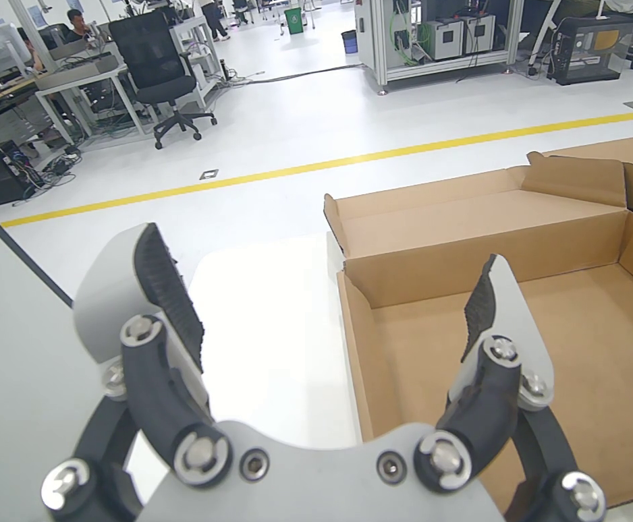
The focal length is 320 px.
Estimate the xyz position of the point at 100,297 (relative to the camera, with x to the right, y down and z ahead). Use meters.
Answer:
(-0.058, 0.010, 0.087)

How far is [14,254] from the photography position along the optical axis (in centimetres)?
47.9

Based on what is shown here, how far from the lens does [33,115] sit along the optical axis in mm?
3193

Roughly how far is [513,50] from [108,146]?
3.92m

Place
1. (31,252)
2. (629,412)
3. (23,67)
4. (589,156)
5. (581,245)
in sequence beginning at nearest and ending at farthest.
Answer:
1. (629,412)
2. (581,245)
3. (589,156)
4. (31,252)
5. (23,67)

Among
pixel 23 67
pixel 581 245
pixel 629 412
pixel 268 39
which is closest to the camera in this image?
pixel 629 412

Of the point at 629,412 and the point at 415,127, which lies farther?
the point at 415,127

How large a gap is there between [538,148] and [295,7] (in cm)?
518.6

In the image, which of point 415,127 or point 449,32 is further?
point 449,32

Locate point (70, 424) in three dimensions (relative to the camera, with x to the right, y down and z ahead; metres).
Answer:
(-0.388, 0.259, 0.505)

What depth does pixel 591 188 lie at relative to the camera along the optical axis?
0.37 meters

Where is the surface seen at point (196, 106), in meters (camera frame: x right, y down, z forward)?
(-1.225, -1.571, 3.183)

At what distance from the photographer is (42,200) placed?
2546 millimetres

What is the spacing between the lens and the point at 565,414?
10.02 inches

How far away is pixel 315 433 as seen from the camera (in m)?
0.30

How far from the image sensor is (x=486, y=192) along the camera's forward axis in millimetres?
523

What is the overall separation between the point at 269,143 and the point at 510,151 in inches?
65.34

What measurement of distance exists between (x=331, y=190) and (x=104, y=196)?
1.77 metres

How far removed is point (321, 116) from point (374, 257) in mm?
2639

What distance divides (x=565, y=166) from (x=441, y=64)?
2.85 m

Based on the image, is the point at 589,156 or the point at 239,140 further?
the point at 239,140

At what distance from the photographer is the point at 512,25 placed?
249.1 centimetres

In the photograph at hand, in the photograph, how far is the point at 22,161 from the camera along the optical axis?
268.8 centimetres
